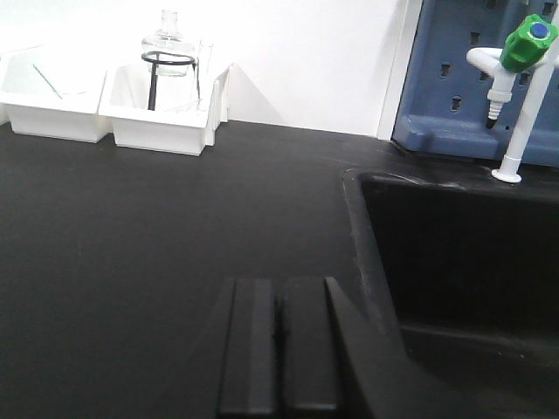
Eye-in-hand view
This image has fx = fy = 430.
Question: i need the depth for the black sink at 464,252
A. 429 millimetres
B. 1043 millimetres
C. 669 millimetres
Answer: C.

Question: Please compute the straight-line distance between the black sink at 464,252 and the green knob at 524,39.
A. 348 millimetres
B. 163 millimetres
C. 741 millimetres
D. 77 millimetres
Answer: A.

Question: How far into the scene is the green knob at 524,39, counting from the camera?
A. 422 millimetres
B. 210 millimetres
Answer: A.

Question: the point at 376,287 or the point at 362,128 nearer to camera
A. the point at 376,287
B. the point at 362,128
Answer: A.

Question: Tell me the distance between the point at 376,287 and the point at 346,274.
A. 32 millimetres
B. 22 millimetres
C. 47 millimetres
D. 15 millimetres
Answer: A.

